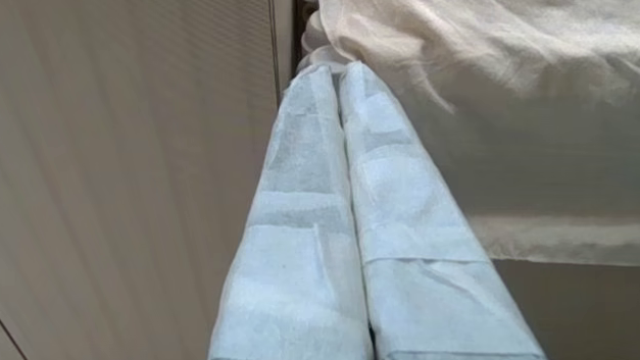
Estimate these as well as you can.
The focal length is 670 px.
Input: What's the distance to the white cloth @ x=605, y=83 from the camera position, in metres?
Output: 0.747 metres
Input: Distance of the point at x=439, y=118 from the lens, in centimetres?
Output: 76.7 centimetres
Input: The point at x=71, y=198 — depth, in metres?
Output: 0.709 metres
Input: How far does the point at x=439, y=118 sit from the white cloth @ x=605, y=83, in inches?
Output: 7.3 inches
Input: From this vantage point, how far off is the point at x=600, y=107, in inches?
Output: 29.8 inches
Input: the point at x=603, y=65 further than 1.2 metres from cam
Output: No
